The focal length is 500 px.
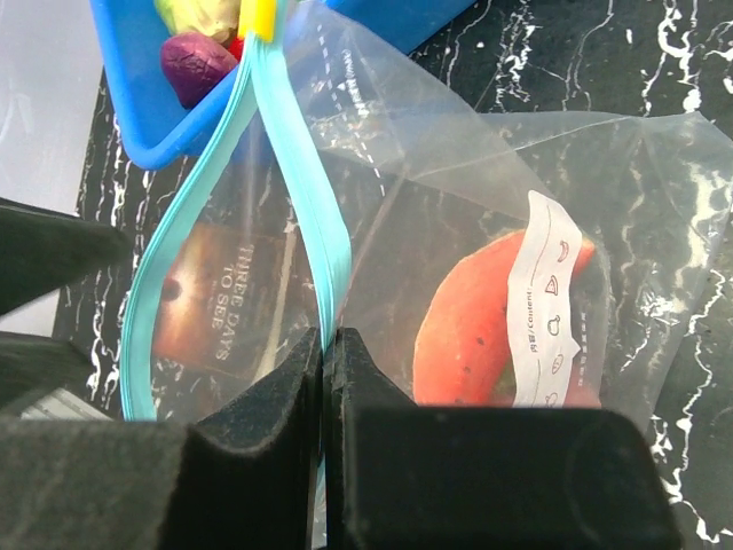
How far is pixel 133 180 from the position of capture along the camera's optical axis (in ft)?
1.97

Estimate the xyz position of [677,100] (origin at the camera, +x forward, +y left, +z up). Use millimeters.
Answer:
(310, -192, 108)

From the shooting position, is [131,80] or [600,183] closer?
[600,183]

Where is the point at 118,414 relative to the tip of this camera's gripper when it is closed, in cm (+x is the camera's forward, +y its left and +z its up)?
(42.4, 28.0, -14.5)

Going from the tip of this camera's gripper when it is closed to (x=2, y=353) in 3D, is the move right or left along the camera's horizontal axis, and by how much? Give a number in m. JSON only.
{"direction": "left", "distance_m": 0.086}

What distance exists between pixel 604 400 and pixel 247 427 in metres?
0.30

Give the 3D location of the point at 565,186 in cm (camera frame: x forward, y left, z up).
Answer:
(33.5, -13.3, 5.9)

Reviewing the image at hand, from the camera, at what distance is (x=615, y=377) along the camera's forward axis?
31.3cm

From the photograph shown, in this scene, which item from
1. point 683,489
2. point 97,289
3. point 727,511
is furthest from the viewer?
point 97,289

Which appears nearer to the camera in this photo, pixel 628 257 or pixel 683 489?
pixel 683 489

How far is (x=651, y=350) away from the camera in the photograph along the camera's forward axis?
30.4 centimetres

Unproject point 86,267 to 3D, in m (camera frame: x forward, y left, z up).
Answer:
(0.200, 0.115, 0.003)

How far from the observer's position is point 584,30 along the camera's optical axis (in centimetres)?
34.3

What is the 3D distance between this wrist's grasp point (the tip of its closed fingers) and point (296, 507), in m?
0.07

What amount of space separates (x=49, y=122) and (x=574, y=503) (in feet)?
2.60

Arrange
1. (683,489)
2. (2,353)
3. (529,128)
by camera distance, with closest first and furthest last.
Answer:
(683,489)
(2,353)
(529,128)

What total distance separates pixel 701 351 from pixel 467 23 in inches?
11.20

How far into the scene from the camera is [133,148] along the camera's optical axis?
389mm

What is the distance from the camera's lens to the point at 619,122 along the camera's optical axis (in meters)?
0.33

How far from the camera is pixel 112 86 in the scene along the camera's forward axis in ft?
1.35

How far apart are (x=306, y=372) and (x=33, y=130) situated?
713 millimetres

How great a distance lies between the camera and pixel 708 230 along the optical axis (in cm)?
29.4

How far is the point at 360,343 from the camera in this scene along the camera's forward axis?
0.428ft

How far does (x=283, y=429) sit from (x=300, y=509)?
0.096ft

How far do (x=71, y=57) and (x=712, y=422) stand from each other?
2.614 feet

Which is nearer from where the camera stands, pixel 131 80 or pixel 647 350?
pixel 647 350

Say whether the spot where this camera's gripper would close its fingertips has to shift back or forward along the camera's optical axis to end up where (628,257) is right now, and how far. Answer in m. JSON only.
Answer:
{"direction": "forward", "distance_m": 0.167}
